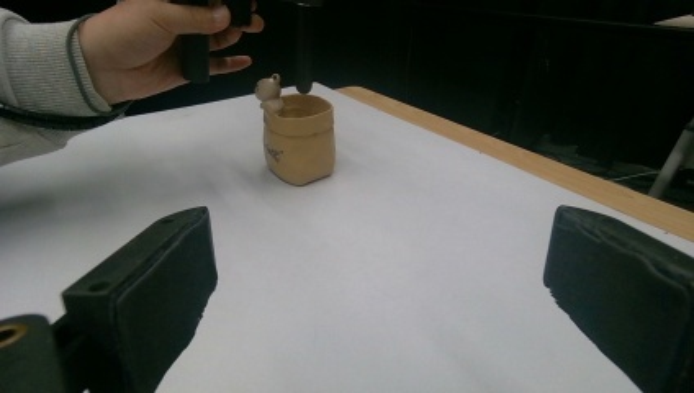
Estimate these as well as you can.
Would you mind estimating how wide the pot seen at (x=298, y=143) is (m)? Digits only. 0.072
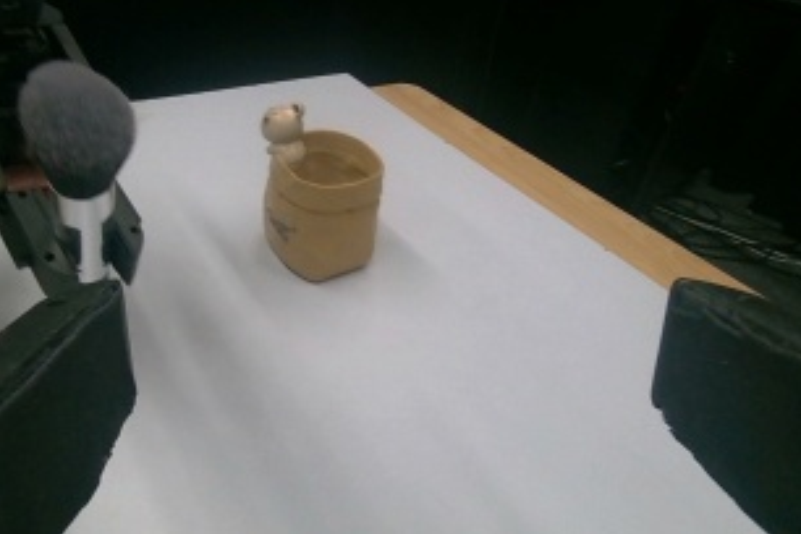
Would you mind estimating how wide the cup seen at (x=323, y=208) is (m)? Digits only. 0.077
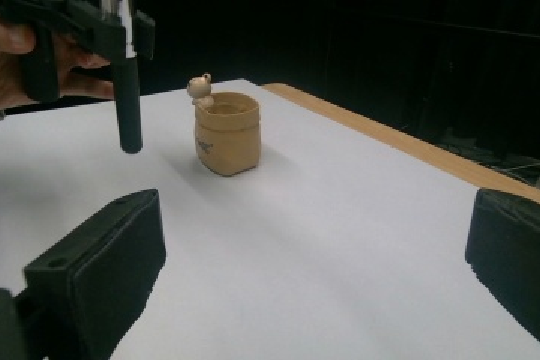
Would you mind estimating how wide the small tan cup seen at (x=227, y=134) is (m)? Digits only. 0.074
